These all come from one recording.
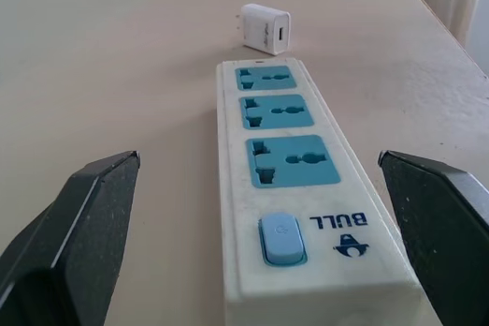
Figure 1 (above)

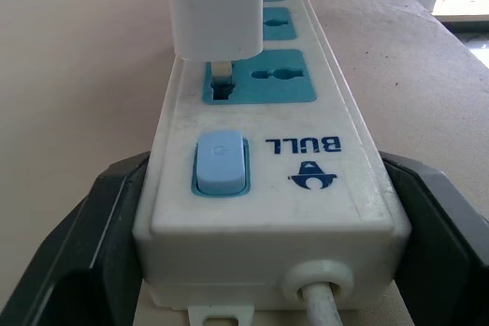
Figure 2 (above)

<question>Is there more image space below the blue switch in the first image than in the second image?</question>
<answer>No.</answer>
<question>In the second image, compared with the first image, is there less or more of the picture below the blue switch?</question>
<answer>More.</answer>
